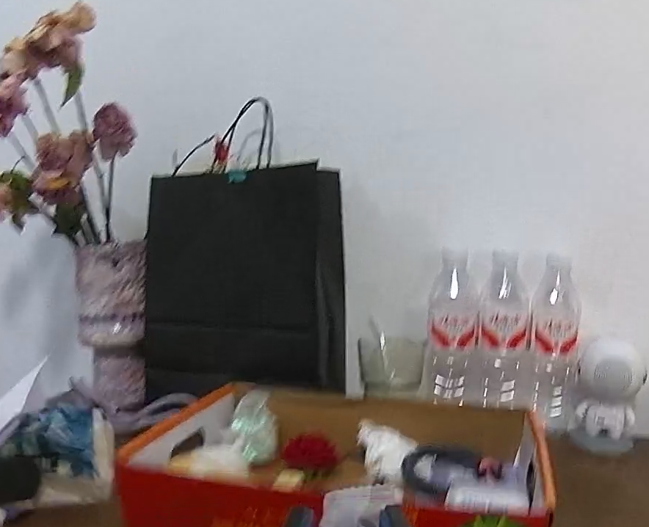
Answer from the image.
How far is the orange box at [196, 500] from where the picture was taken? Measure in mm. Approximately 355 mm.
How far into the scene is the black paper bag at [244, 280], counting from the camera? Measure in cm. It's roughly 65.3 cm from the lens.
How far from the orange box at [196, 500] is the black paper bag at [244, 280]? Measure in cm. Approximately 33.2 cm.
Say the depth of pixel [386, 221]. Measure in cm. I'd say 70.5 cm.
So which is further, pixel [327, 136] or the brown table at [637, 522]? pixel [327, 136]
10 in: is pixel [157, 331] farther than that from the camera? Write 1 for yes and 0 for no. 1
